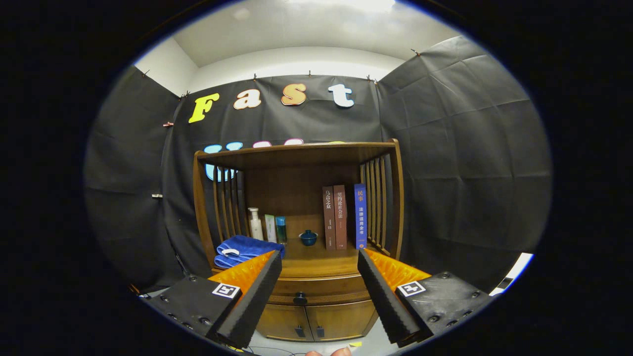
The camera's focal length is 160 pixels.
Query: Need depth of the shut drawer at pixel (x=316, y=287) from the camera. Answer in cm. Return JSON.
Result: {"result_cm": 34.3}
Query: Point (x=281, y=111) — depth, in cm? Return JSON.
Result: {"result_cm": 116.1}
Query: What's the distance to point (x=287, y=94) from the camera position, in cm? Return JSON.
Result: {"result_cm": 118.9}
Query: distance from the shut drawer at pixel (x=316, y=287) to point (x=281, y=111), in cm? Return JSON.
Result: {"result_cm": 131.6}
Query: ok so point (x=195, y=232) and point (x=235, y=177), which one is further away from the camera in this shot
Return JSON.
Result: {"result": "point (x=195, y=232)"}
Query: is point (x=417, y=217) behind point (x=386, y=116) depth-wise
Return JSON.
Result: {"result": false}
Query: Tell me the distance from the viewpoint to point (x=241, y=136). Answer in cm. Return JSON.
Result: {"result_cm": 109.6}
